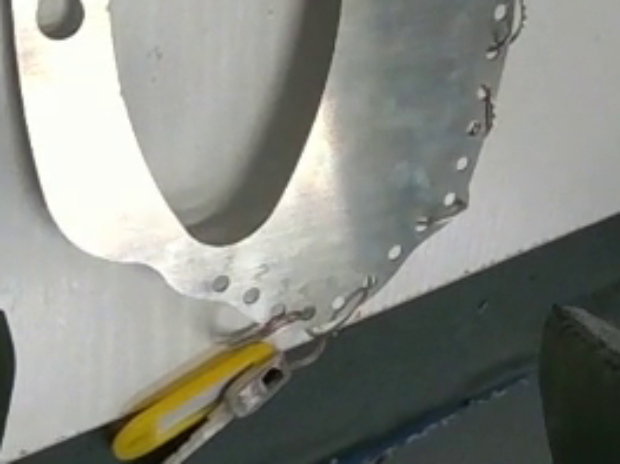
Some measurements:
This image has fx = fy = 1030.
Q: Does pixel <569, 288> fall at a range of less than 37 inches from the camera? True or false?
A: True
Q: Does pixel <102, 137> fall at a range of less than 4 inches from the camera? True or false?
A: False
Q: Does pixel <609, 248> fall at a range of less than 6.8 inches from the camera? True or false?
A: False
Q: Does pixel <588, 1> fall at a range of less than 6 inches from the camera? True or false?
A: False
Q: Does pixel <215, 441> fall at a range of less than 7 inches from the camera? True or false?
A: False
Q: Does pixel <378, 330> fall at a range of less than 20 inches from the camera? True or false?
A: True
